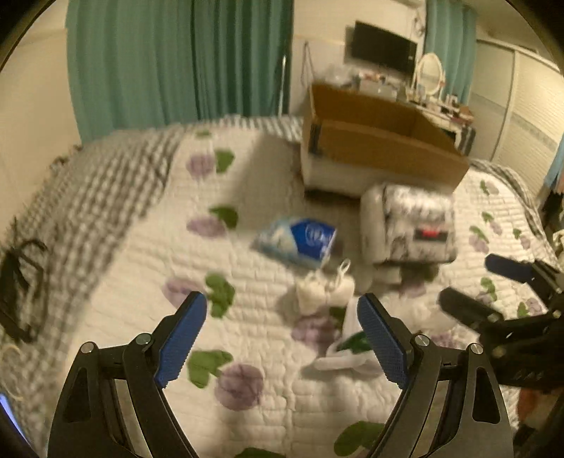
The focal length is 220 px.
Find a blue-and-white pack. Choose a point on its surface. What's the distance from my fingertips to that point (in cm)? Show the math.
Where the fingertips would meet: pixel (279, 293), depth ≈ 13.1 cm
Blue-and-white pack: pixel (298, 240), depth ≈ 22.1 cm
Forward = object depth − fingertip depth = 22.1 − 13.1 = 9.0 cm
Right of the fingertips ≈ 1.9 cm
Down from the fingertips ≈ -3.1 cm
Distance = √(forward² + right² + down²) = √(9.0² + 1.9² + (-3.1)²) = 9.7 cm
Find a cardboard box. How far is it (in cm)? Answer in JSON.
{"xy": [359, 142], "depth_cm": 19.3}
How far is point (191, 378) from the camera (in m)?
0.134
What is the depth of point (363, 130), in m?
0.185
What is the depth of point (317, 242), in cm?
21.9
